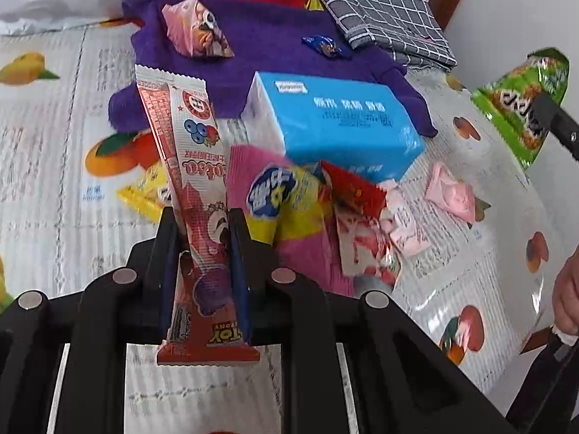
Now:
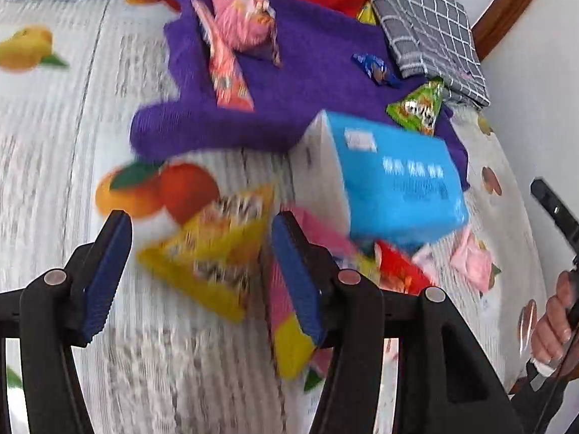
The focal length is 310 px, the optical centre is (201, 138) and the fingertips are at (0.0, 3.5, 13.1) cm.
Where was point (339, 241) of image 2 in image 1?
[279, 160]
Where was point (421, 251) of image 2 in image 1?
[385, 183]
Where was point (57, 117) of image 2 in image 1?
[53, 111]
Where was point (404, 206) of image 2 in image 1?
[339, 130]
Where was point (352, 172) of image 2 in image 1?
[283, 109]
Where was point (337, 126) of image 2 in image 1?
[269, 79]
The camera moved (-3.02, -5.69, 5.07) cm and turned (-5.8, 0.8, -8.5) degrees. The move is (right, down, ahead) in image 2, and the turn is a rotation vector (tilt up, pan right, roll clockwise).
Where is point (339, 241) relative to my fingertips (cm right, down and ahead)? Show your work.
Match in image 1: (279, 160)
Lens distortion: too large to triangulate
Depth ≈ 15.2 cm
Right of the camera ≈ 7.6 cm
Down from the camera ≈ 5.7 cm
Offset = (right, down, depth) - fingertips = (7.6, 5.7, 15.2) - (0.0, 3.5, 13.1) = (7.6, 2.2, 2.1) cm
Between the fingers? no
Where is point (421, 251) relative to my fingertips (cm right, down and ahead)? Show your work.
Match in image 1: (385, 183)
Lens distortion: too large to triangulate
Depth ≈ 20.3 cm
Right of the camera ≈ 18.9 cm
Down from the camera ≈ 9.8 cm
Offset = (right, down, depth) - fingertips = (18.9, 9.8, 20.3) - (0.0, 3.5, 13.1) = (18.9, 6.3, 7.2) cm
Between the fingers? no
